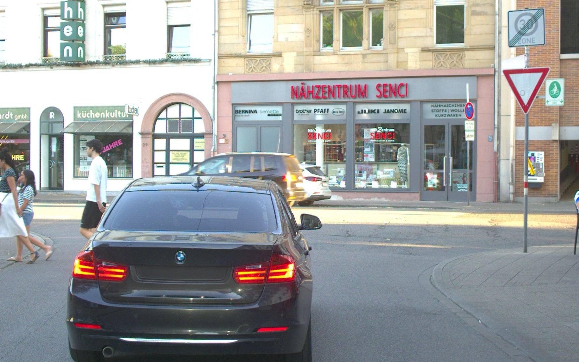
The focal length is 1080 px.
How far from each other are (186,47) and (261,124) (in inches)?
212

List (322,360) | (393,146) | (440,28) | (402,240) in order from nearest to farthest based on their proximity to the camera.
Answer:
(322,360) < (402,240) < (440,28) < (393,146)

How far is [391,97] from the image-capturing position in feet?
127

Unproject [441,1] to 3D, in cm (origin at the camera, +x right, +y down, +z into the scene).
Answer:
(536, -630, 3818)

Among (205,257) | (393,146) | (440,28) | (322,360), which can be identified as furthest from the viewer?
(393,146)

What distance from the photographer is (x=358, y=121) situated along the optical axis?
129 feet

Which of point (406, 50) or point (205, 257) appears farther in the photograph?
point (406, 50)

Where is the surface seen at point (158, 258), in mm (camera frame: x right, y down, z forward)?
(-857, 502, 7080)

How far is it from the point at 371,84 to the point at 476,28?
4224 mm

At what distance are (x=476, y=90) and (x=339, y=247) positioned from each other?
1990 cm

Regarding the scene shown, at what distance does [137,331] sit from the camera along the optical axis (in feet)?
23.4

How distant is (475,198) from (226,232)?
31152 mm

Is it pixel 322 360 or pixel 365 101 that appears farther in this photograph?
pixel 365 101

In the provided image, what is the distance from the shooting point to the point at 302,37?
40.1 meters

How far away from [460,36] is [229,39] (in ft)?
32.0

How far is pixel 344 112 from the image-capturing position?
39.6 metres

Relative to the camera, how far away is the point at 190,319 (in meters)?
7.10

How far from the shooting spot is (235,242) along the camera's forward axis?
23.9ft

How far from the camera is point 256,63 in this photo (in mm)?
40777

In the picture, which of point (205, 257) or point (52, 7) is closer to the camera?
point (205, 257)

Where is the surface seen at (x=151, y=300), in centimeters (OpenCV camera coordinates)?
(-90, 77, 708)

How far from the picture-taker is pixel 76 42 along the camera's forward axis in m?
42.3

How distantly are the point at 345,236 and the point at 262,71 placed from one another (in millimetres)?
20510
